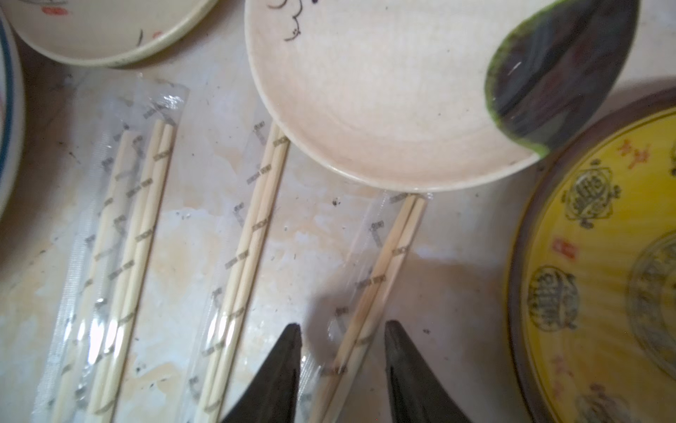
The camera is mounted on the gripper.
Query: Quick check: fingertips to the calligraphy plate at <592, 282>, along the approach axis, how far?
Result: roughly 7 millimeters
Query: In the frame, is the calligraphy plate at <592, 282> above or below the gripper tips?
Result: above
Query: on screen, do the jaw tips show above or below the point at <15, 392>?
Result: above
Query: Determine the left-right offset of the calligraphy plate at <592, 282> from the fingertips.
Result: right by 96 millimeters
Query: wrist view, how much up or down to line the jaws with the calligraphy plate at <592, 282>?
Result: up by 23 millimeters
